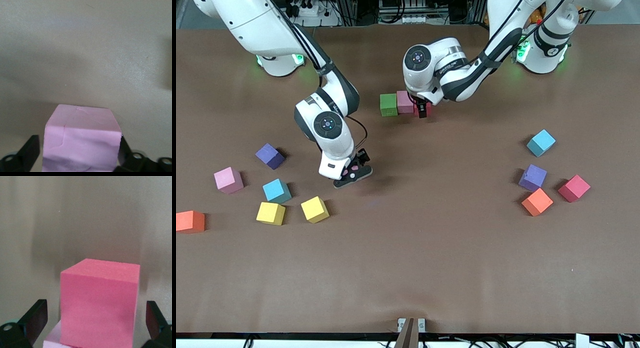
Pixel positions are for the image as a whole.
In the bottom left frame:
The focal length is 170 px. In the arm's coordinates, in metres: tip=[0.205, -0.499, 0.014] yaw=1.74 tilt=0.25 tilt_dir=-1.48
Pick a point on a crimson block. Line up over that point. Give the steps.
Crimson block: pixel (98, 303)
Going straight down, the gripper lands at: (97, 309)
Error right in the image ≈ 0.014 m
Error up in the image ≈ 0.024 m
Image right, in the arm's axes = (cos(yaw), sin(yaw)) = (cos(1.74), sin(1.74)) = (-0.168, 0.986)
Image up, in the arm's axes = (-sin(yaw), cos(yaw)) = (-0.986, -0.168)
Move = error right × image right + error up × image up = 0.014 × (-0.168, 0.986) + 0.024 × (-0.986, -0.168) = (-0.026, 0.010) m
New position = tip + move = (0.205, -0.499) + (-0.026, 0.010) = (0.179, -0.489) m
Distance to move = √((-0.026)² + 0.010²) = 0.028 m
Lined up to begin with (within 0.02 m)? 0.028 ≥ 0.02, so no
